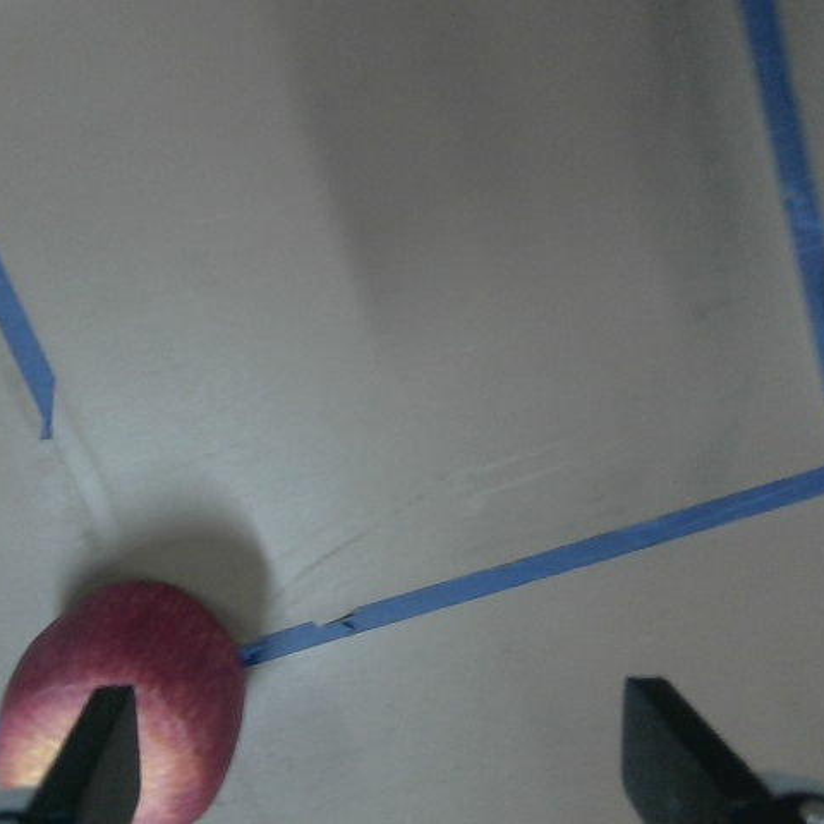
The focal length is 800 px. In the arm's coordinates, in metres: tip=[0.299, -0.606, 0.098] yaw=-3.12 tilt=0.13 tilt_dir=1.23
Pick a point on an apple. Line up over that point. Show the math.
Apple: at (138, 634)
Spot straight below the gripper: (366, 515)
Error right in the picture: about -0.070 m
Error up in the picture: about -0.027 m
Picture right, in the arm's axes = (cos(yaw), sin(yaw)) = (cos(-3.12), sin(-3.12)) = (-1.000, -0.022)
Picture up, in the arm's axes = (-sin(yaw), cos(yaw)) = (0.022, -1.000)
Move = error right * picture right + error up * picture up = -0.070 * (-1.000, -0.022) + (-0.027) * (0.022, -1.000) = (0.069, 0.029) m
Goal = tip + move = (0.299, -0.606) + (0.069, 0.029) = (0.368, -0.577) m
Length of the move = sqrt(0.069^2 + 0.029^2) = 0.075 m
Lined up to begin with (within 0.02 m)? 0.075 >= 0.02, so no
